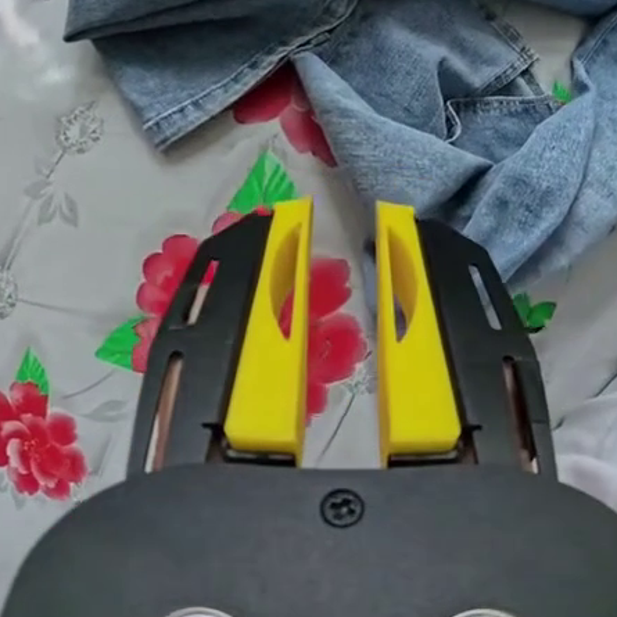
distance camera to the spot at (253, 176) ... 0.398 metres
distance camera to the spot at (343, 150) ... 0.354 metres
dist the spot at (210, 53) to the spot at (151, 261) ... 0.240 metres
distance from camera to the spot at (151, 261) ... 0.397 metres
